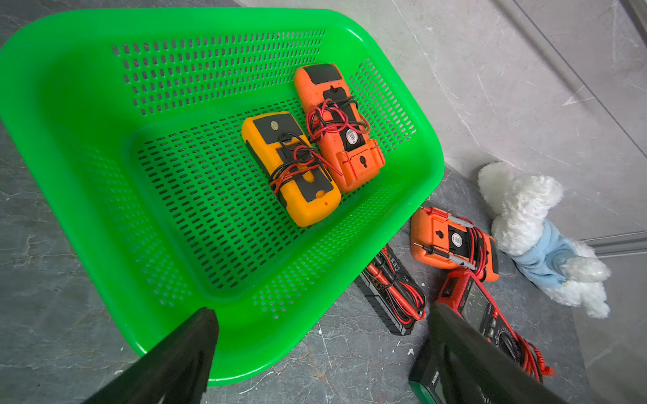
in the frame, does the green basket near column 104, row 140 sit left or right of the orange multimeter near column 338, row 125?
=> left
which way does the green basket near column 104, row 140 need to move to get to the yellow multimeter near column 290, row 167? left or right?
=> right
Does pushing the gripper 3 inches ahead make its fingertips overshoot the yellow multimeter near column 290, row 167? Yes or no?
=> no
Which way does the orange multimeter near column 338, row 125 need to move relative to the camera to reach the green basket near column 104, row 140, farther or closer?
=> closer
